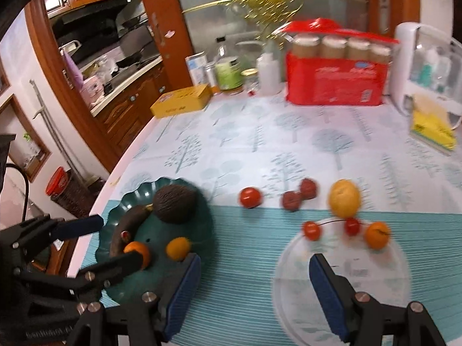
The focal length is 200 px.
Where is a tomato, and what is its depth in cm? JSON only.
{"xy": [250, 197], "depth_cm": 30.4}
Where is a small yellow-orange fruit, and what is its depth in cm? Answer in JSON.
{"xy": [178, 249], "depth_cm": 26.3}
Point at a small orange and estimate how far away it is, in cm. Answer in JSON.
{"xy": [377, 234], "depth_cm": 23.1}
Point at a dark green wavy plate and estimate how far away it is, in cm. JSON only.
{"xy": [201, 217], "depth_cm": 30.4}
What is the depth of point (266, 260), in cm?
26.9
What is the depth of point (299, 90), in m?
0.439
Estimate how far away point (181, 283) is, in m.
0.087
